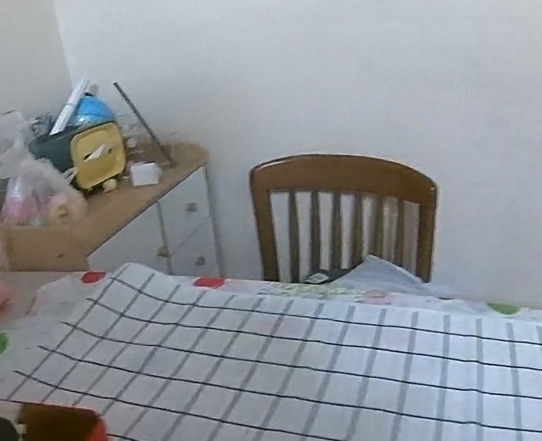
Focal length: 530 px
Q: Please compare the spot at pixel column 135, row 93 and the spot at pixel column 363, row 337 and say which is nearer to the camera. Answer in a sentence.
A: The closer one is the spot at pixel column 363, row 337.
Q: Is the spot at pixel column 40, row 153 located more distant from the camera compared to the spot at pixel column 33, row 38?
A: no
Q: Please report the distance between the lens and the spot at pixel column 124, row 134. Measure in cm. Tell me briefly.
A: Maybe 126 cm.
